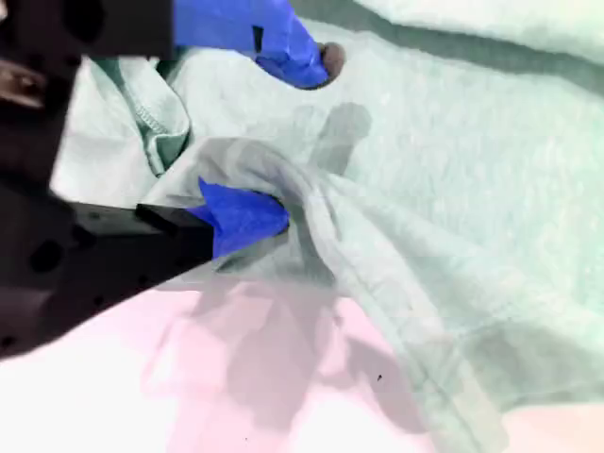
1. The point at (59, 391) farther than the point at (241, 417) by, in centimeters? Use a full sentence.
How much farther the point at (59, 391) is than the point at (241, 417) from the camera: 7.2 centimeters.
2. The point at (121, 352) farther than the point at (293, 383) by, in centimeters? Use a full sentence.
How much farther the point at (121, 352) is than the point at (293, 383) from the camera: 5.9 centimeters.
3. The point at (189, 337) farther than the point at (319, 434) by, in centimeters? Use a full sentence.
How much farther the point at (189, 337) is than the point at (319, 434) from the camera: 4.2 centimeters.
